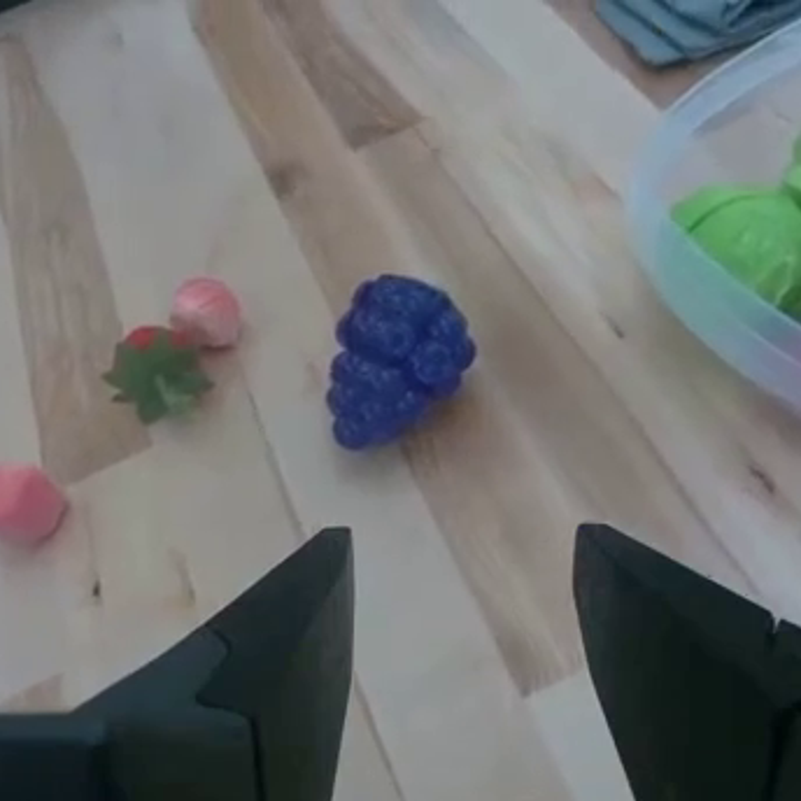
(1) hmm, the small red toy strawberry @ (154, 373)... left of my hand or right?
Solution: left
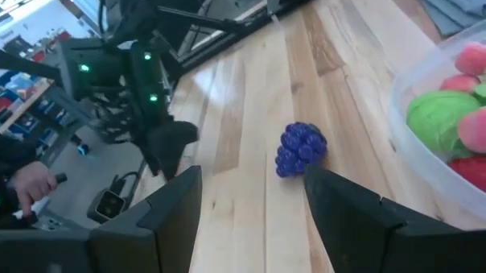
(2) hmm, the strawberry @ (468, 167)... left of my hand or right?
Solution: right
